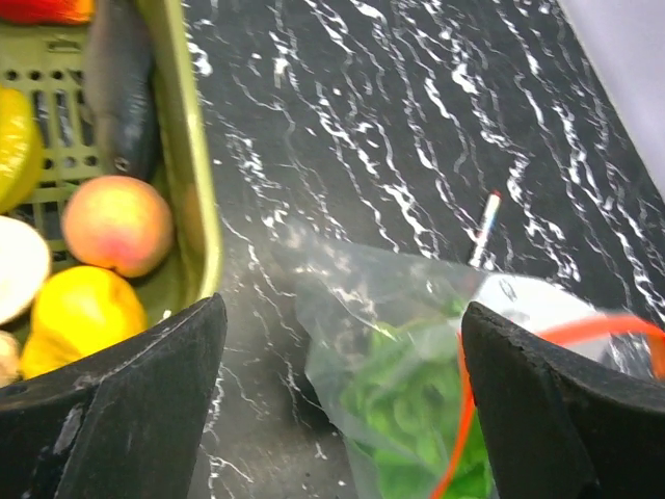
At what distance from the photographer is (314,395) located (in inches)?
16.14

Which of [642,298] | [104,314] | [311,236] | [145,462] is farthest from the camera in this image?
[642,298]

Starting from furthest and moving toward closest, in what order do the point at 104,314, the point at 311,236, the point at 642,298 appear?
the point at 642,298
the point at 311,236
the point at 104,314

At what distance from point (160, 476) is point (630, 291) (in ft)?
2.075

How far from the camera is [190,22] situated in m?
0.450

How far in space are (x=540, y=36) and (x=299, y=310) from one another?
0.519 metres

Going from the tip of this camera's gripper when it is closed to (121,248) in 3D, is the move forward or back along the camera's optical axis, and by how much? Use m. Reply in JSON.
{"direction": "forward", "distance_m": 0.154}

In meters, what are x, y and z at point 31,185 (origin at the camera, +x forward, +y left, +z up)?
(0.343, 0.226, 0.048)

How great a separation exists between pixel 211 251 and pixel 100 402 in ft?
0.544

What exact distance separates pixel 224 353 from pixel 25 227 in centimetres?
17.8

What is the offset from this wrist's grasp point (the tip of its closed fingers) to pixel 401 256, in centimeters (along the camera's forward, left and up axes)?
(29.7, -6.6, 1.3)

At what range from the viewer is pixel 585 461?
69mm

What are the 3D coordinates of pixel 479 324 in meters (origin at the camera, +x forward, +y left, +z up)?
(0.127, -0.042, -0.022)

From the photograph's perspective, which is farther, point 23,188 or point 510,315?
point 23,188

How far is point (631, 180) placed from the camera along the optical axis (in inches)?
24.10

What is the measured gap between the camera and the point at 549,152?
1.875 ft

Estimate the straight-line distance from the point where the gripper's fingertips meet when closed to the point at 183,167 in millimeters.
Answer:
190

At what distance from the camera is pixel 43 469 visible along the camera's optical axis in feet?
0.210

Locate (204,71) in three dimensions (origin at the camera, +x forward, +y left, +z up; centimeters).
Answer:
(44.3, 12.5, 17.4)

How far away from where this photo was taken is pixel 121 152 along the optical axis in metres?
0.346

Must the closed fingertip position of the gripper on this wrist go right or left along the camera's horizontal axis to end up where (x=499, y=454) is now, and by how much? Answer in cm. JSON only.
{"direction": "right", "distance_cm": 3.9}

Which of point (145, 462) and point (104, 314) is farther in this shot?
point (104, 314)

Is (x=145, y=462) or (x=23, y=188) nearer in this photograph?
(x=145, y=462)

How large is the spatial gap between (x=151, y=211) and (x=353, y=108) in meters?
0.262

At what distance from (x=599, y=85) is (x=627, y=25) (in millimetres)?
87

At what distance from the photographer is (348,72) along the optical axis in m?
0.497

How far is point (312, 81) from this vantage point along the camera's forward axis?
480 millimetres
